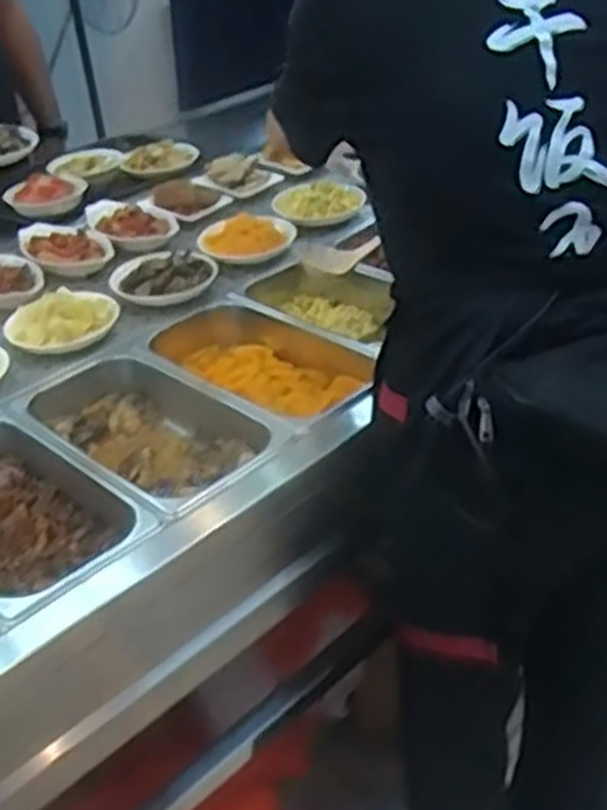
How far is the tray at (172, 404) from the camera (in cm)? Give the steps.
Edge pixels: (19, 407), (283, 439)
True span ≈ 30.6 cm
Span in pixels = √((283 − 19)² + (439 − 407)²) = 266 px
Focal length ≈ 920 px
Depth = focal length × true span / span in pixels = 920 × 30.6 / 266 = 105.8 cm
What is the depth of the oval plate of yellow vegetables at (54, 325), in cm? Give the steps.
Edge pixels: (6, 340), (118, 303)
True span ≈ 15.5 cm
Span in pixels = √((118 − 6)² + (340 − 303)²) = 118 px
Depth = focal length × true span / span in pixels = 920 × 15.5 / 118 = 120.8 cm
